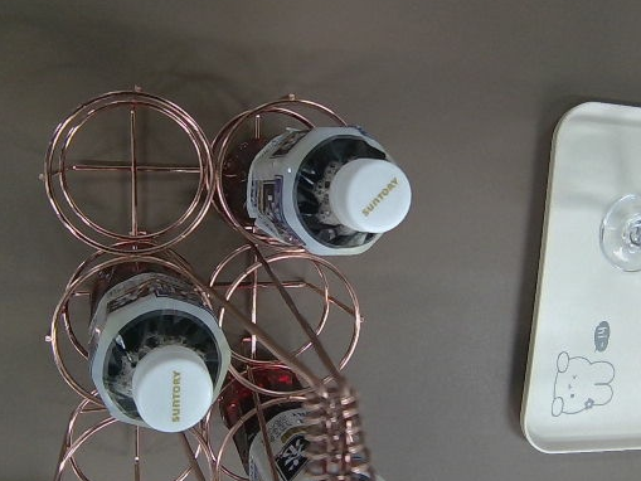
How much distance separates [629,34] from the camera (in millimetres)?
508

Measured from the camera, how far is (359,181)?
23.1cm

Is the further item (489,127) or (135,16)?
(489,127)

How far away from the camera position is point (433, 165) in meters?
0.47

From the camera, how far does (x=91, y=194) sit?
40.7 centimetres

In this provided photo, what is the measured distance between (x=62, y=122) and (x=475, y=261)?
33.6 cm

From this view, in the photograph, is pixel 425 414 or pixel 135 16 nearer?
pixel 135 16

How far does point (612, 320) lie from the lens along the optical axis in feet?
1.76

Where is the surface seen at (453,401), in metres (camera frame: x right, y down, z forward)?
(0.114, 0.137, 0.506)

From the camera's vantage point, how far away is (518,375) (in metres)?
0.52

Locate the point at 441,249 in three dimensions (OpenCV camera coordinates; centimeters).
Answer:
(9.9, 0.8, 48.6)

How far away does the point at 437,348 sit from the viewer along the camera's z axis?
0.49m

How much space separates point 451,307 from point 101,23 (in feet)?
1.13

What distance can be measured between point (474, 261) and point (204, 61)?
26.9 cm

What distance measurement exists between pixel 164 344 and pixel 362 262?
0.822ft

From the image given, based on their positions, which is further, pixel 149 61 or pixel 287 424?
pixel 149 61

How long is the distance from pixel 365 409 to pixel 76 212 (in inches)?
10.79

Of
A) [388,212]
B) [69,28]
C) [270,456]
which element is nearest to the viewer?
[388,212]

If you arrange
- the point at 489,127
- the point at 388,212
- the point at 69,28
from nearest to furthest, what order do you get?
the point at 388,212 → the point at 69,28 → the point at 489,127

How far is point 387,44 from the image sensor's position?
453mm

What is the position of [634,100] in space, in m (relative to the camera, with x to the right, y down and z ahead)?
(0.272, -0.122, 0.516)

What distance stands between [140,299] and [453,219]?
294 mm

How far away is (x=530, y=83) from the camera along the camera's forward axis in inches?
19.26
